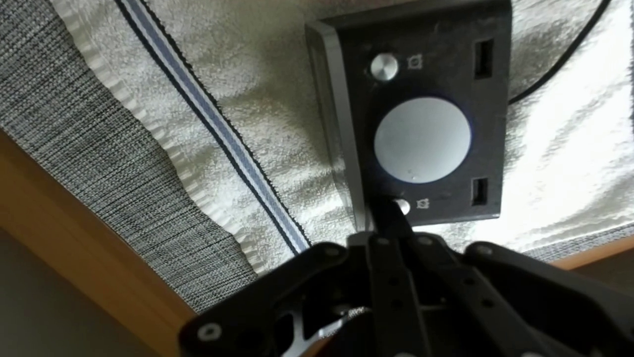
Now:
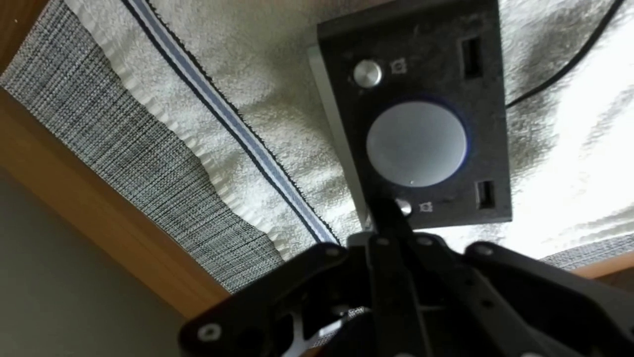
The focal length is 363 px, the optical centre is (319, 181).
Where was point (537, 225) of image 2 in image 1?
[499, 229]
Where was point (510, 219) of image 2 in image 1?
[498, 216]
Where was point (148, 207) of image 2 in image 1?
[98, 203]
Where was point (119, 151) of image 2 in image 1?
[69, 139]
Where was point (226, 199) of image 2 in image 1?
[194, 196]
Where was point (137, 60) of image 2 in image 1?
[107, 38]
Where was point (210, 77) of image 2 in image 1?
[190, 64]
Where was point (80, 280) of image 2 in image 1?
[3, 288]
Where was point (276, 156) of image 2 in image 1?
[254, 153]
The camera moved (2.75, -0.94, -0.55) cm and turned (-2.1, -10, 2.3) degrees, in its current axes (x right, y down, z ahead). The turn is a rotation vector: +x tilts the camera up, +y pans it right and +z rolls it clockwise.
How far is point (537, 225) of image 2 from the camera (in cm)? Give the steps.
In image 1: (499, 229)
Lens distortion: small
With the camera's turn undone = (499, 229) rotated by (2.1, 10, -2.3) degrees = (587, 211)
Parallax in x = 587 − 537 = 50 px
Pixels from centre = 587 − 319 = 268 px
Depth = (focal length × move right − pixels from centre × move ahead) ÷ parallax = (363 × 2.75 − 268 × (-0.55)) ÷ 50 = (998.25 − (-147.4)) ÷ 50 = 1145.65 ÷ 50 = 22.9 cm
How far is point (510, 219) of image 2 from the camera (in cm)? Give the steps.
In image 1: (498, 216)
Lens distortion: small
With the camera's turn undone = (498, 216) rotated by (2.1, 10, -2.3) degrees = (586, 196)
Parallax in x = 586 − 510 = 76 px
Pixels from centre = 586 − 319 = 267 px
Depth = (focal length × move right − pixels from centre × move ahead) ÷ parallax = (363 × 2.75 − 267 × (-0.55)) ÷ 76 = (998.25 − (-146.85)) ÷ 76 = 1145.1 ÷ 76 = 15.1 cm
